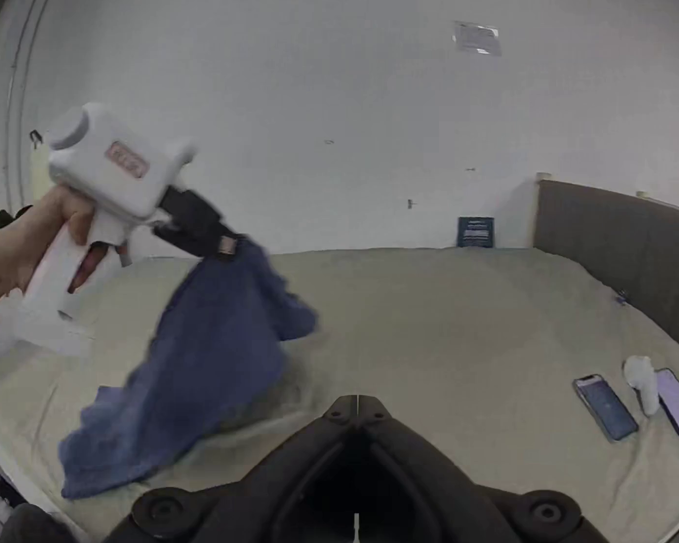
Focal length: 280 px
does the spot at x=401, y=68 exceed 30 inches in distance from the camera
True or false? True
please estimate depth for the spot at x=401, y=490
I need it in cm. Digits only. 5.6
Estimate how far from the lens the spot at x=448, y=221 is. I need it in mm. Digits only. 1152
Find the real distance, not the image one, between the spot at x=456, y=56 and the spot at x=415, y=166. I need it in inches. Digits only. 21.9
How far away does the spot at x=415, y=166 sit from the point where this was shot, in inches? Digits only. 42.9
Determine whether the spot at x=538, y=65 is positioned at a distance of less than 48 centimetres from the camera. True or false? False
